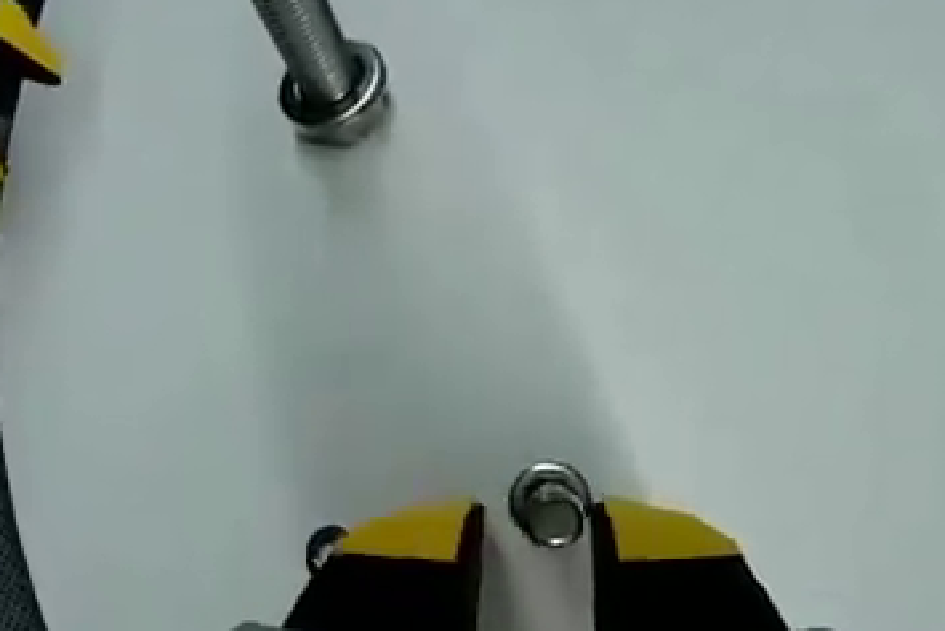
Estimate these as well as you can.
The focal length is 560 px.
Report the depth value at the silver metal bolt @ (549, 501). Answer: 13.1 cm
